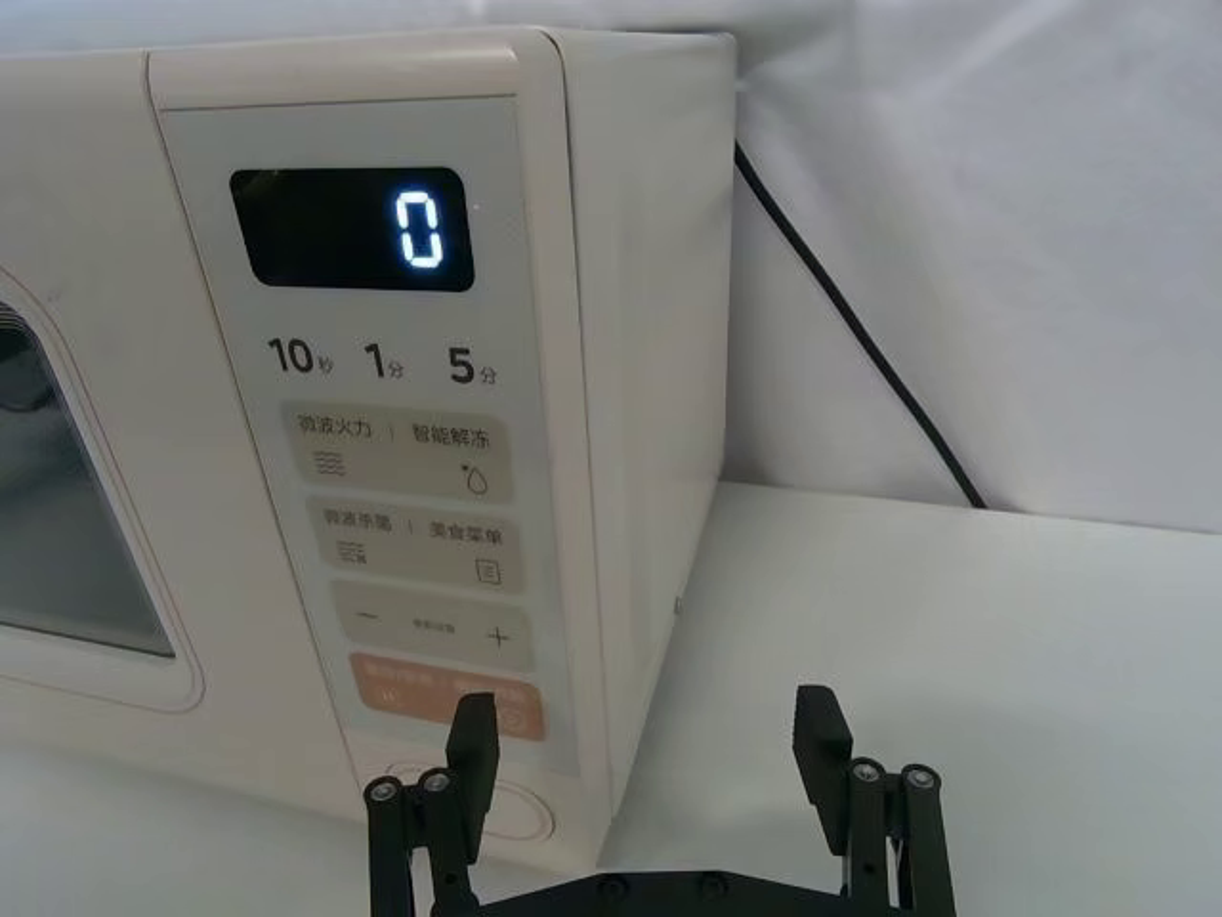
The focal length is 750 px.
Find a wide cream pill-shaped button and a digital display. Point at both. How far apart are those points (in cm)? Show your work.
Wide cream pill-shaped button: at (512, 812), depth ≈ 23.6 cm
Digital display: at (354, 232), depth ≈ 15.4 cm
Offset in the image plane ≈ 15.8 cm
Depth offset = 23.6 − 15.4 = 8.2 cm
Total distance = √(offset in the image plane² + depth offset²) = √(15.8² + 8.2²) = 17.8 cm
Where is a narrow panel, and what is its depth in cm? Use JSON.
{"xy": [394, 404], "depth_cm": 17.2}
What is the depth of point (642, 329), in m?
0.225
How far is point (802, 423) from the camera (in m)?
0.460
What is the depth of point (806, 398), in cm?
45.1
